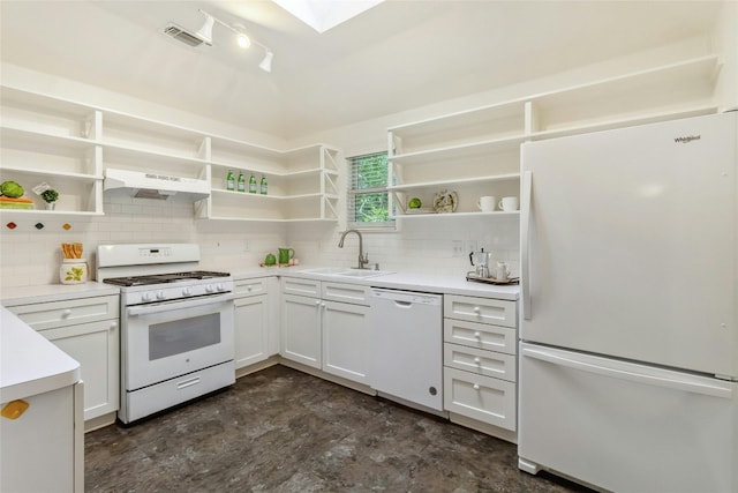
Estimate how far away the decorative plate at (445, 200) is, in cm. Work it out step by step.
Edges: (433, 201), (458, 201)
Real size ≈ 21.9 cm
Size in the image = 458 - 433 = 25 px
Focal length ≈ 360 px
Distance = focal length · real size / size in the image = 360 · 21.9 / 25 = 315.4 cm
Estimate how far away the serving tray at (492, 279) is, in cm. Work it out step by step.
Edges: (465, 276), (519, 282)
Real size ≈ 39.9 cm
Size in the image = √((519 - 465)² + (282 - 276)²) = 54 px
Distance = focal length · real size / size in the image = 360 · 39.9 / 54 = 266.0 cm
